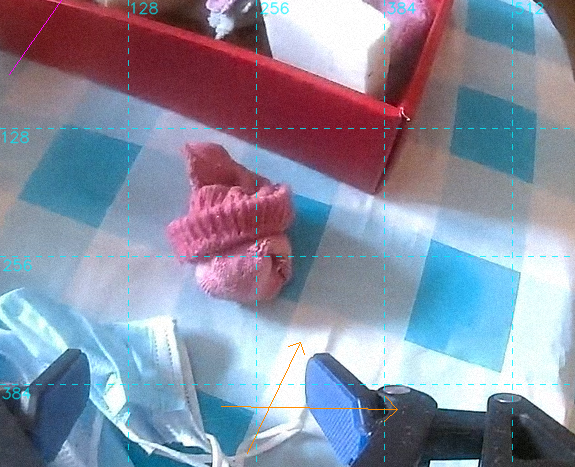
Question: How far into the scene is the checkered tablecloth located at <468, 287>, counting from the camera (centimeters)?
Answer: 25.1

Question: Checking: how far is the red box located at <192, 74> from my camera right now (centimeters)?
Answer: 24.4

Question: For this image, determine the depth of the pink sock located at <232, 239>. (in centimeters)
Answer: 21.2

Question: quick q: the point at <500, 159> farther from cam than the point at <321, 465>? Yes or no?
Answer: Yes

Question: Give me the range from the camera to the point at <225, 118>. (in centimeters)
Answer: 26.7

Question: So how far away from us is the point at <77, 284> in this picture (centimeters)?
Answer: 24.2

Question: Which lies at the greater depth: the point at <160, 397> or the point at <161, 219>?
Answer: point at <161, 219>

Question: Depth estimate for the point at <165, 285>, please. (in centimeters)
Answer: 24.5

